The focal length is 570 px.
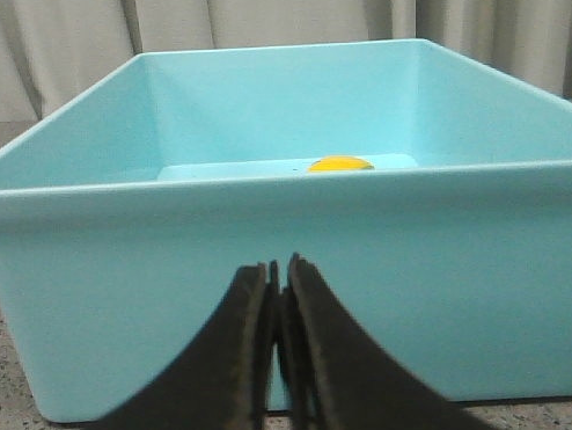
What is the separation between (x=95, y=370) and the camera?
214mm

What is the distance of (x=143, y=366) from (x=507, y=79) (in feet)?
0.764

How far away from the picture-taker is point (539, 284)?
202 mm

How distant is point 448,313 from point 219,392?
0.491 ft

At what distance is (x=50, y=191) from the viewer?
6.99 inches

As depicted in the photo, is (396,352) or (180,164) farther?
(180,164)

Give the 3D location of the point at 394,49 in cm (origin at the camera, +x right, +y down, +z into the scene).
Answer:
(9.0, -13.7, 46.4)

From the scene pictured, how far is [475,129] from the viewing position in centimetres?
35.0

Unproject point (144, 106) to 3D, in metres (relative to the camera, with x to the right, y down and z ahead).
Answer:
(-0.110, -0.084, 0.433)

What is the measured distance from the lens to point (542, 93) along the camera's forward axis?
27.1 centimetres

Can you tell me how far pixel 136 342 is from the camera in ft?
0.682

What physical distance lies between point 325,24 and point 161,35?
188 millimetres

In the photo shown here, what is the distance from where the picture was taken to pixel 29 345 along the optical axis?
20.8cm

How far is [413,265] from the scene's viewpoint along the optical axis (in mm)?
196

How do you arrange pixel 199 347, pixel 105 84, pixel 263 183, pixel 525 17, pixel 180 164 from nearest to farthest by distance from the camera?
pixel 199 347 → pixel 263 183 → pixel 105 84 → pixel 180 164 → pixel 525 17

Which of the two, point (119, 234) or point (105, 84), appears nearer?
point (119, 234)

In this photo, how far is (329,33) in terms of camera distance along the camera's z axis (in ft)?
2.105

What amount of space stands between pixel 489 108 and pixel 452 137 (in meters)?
0.066

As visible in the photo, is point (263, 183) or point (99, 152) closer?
point (263, 183)

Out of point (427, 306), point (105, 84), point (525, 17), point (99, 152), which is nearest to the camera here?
point (427, 306)

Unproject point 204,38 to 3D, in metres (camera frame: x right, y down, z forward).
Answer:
(-0.094, -0.202, 0.638)

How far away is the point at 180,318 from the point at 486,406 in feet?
0.404
